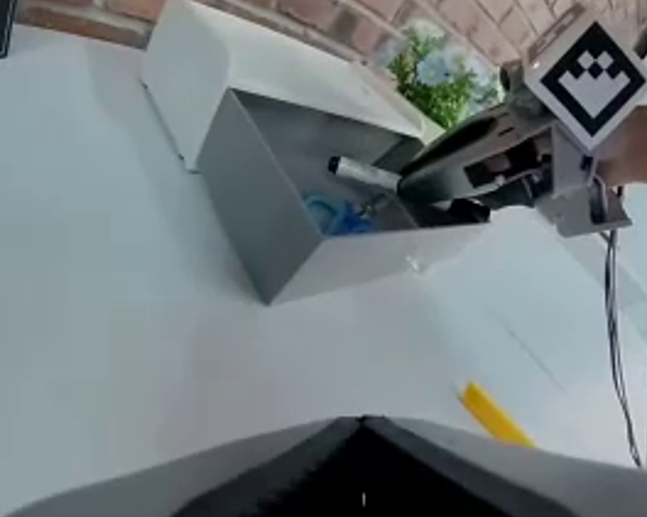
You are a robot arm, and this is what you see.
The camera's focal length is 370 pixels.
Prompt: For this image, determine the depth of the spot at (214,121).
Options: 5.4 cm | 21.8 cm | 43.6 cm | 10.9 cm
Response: 21.8 cm

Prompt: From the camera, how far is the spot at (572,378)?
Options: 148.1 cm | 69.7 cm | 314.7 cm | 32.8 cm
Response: 32.8 cm

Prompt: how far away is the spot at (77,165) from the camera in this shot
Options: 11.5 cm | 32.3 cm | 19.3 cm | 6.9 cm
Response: 19.3 cm

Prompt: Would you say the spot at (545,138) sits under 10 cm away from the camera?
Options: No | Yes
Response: No

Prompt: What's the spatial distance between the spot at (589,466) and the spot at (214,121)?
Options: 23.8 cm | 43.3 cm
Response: 23.8 cm

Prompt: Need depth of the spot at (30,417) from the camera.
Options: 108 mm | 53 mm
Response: 108 mm

